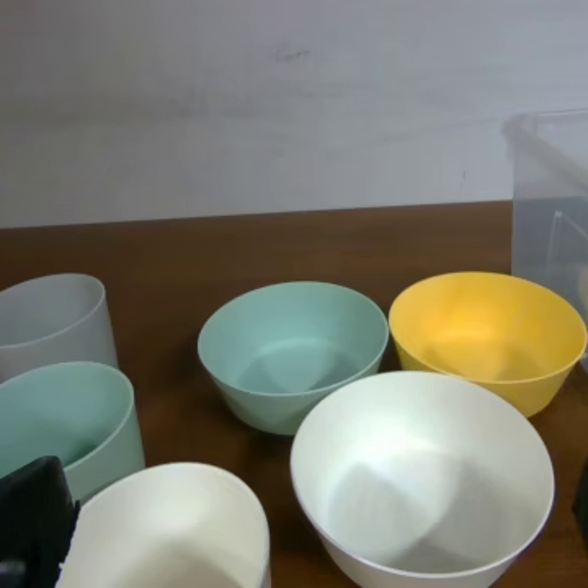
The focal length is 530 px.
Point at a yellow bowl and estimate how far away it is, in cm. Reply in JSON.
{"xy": [485, 329], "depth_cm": 39.0}
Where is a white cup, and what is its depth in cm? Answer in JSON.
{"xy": [51, 307], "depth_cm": 34.0}
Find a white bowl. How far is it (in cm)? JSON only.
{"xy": [423, 471], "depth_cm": 28.2}
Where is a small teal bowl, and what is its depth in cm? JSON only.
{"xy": [293, 340], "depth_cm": 39.3}
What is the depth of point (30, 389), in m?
0.26
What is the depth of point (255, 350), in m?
0.38
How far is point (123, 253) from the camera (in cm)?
55.6
